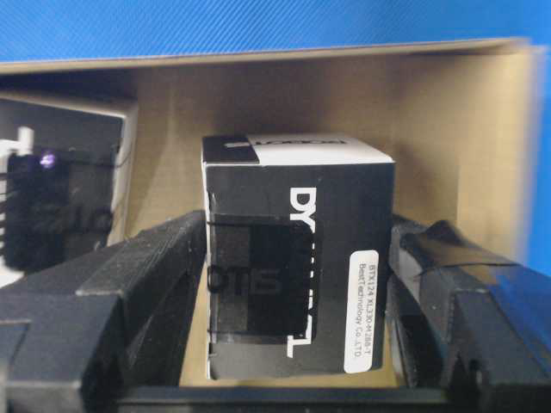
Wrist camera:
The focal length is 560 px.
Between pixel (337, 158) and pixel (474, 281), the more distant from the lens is pixel (337, 158).
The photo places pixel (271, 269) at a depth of 13.9 cm.
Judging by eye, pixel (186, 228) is 13.5 cm from the camera.
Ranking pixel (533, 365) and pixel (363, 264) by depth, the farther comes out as pixel (363, 264).
